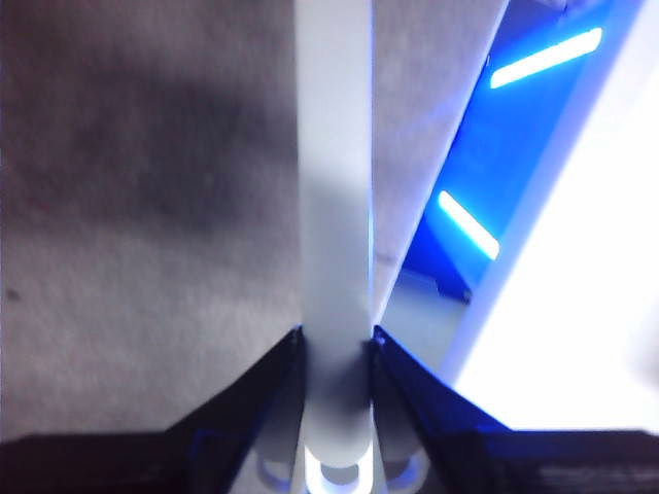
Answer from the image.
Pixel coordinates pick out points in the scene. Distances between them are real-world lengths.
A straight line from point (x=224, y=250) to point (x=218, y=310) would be 1.1 in long.
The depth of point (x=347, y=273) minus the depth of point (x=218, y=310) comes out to -4.1 in.
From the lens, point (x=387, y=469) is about 2.7 in away.
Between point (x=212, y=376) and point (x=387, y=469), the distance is 6.4 in.
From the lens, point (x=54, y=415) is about 8.5 in away.
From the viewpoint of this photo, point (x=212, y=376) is 8.5 in away.
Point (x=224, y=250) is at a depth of 7.9 in.
